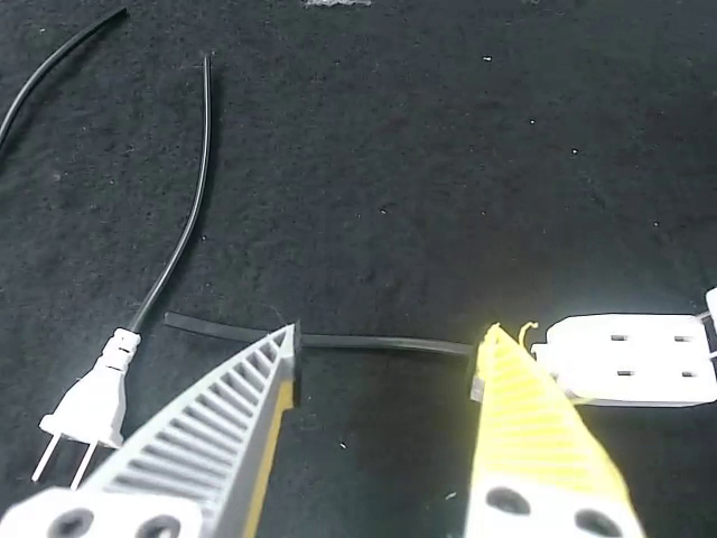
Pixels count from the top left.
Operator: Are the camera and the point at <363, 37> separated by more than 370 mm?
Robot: No
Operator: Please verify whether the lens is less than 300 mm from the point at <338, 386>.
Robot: Yes
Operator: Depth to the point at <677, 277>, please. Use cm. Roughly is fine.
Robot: 20 cm
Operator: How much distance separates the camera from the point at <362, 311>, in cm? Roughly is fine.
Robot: 19 cm
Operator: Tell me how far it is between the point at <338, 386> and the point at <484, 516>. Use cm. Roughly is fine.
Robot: 11 cm
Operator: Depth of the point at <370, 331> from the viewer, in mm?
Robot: 190 mm
